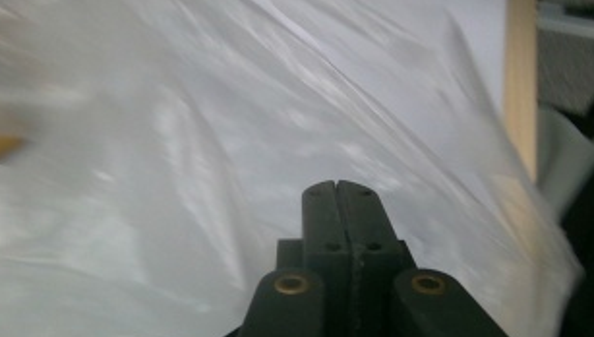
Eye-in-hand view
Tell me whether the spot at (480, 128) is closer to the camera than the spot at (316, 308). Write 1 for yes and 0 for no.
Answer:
0
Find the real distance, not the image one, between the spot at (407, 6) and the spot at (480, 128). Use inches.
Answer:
About 3.2 inches.
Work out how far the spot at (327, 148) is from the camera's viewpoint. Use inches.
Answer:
About 8.4 inches.
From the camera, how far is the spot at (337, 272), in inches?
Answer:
About 3.1 inches.
